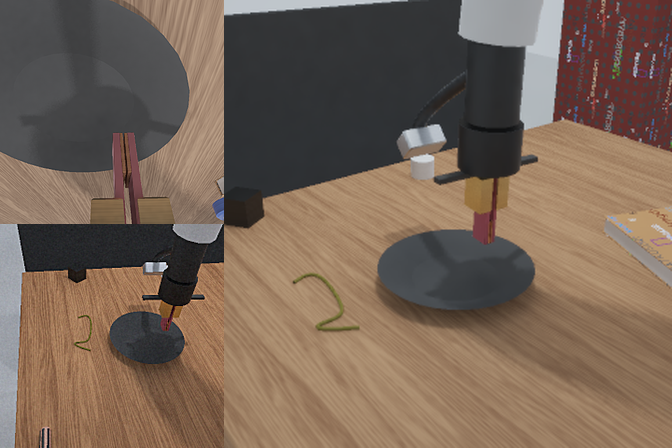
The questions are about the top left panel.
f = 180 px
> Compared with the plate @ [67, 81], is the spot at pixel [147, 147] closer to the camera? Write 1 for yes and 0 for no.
0
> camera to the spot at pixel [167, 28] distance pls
The spot at pixel [167, 28] sits about 10.3 centimetres away.
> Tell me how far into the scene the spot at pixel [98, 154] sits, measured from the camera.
I'd estimate 17.7 centimetres.
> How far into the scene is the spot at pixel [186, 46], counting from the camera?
11.1 centimetres or so.
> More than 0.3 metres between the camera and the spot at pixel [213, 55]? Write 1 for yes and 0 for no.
0
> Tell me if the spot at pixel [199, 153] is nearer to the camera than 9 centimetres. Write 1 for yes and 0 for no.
0
